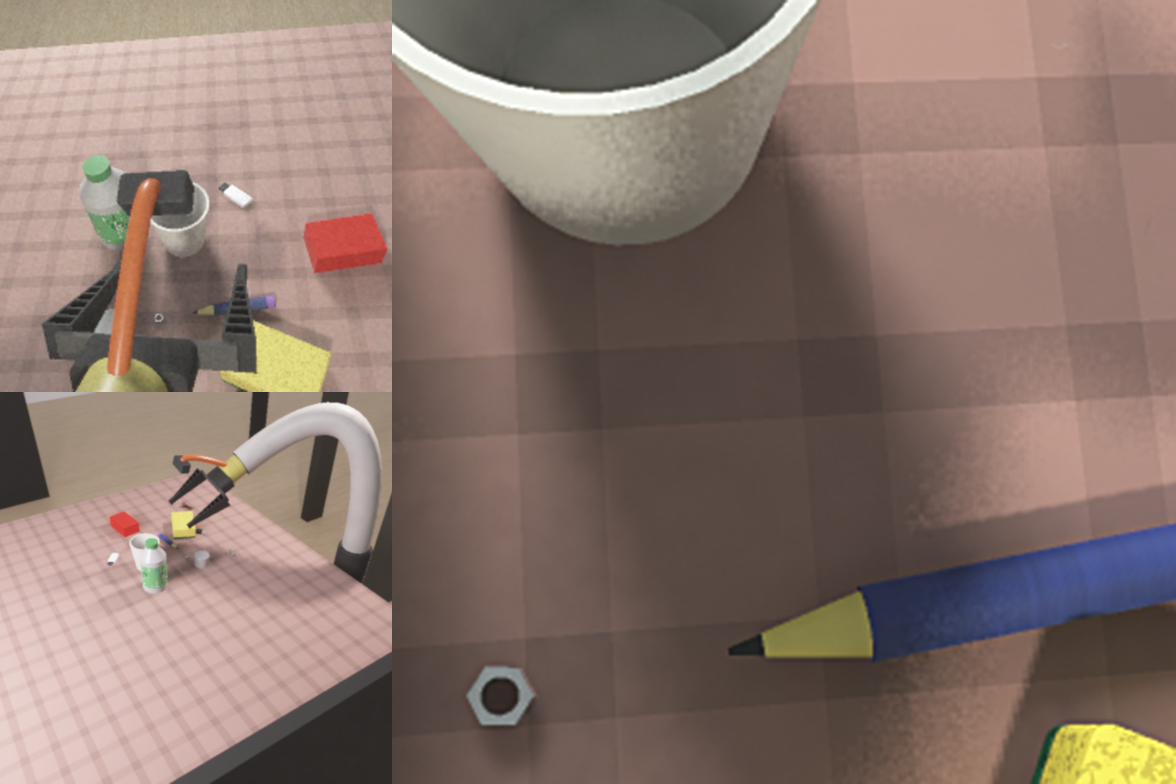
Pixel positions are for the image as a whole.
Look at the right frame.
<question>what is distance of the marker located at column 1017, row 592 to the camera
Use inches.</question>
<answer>The camera sees the marker located at column 1017, row 592 at a depth of 8.7 inches.</answer>
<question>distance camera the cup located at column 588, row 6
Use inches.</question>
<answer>By my estimate, the cup located at column 588, row 6 is 10.1 inches from the camera.</answer>
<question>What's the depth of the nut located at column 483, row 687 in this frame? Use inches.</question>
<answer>Relative to the camera, the nut located at column 483, row 687 sits at a depth of 8.8 inches.</answer>
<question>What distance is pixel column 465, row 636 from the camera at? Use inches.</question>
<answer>Looking through the camera, pixel column 465, row 636 is about 9.0 inches away.</answer>
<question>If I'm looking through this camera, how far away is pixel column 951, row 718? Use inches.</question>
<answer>The estimated depth of pixel column 951, row 718 from the camera is 9.0 inches.</answer>
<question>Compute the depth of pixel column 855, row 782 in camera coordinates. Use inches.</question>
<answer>Pixel column 855, row 782 sits 8.9 inches from the camera.</answer>
